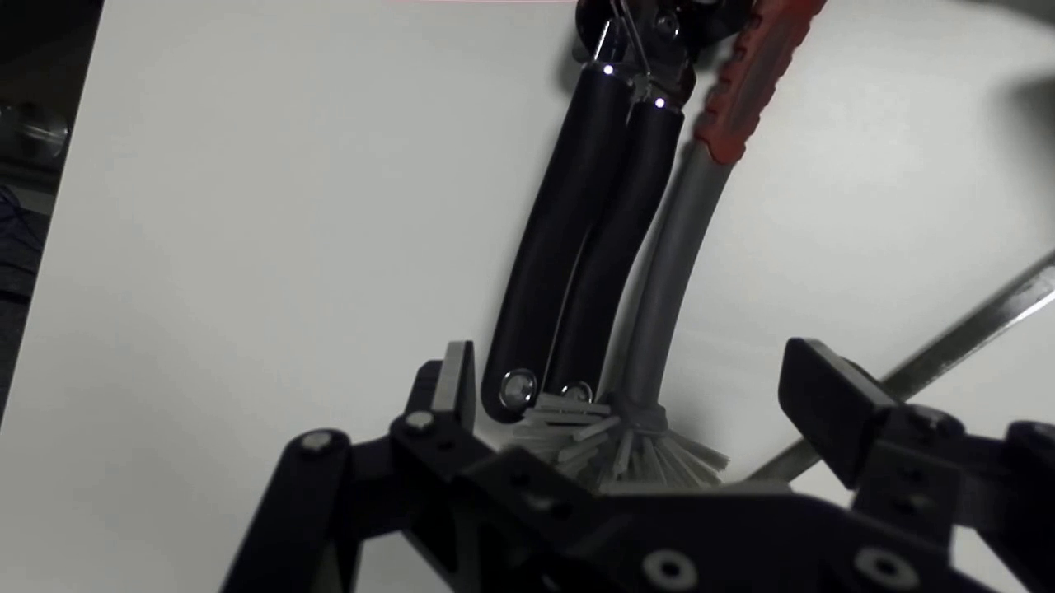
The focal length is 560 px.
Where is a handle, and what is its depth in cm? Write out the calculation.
Position in the image: (775, 31)
Endpoints: (730, 59), (776, 83)
Apparent size = sqrt((776 - 730)^2 + (83 - 59)^2) = 52 px
True size: about 2.0 cm
Distance from the camera = focal length * true size / apparent size = 560 * 2.0 / 52 = 21.5 cm
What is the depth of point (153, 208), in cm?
28.1
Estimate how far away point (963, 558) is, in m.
0.20
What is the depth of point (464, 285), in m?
0.24
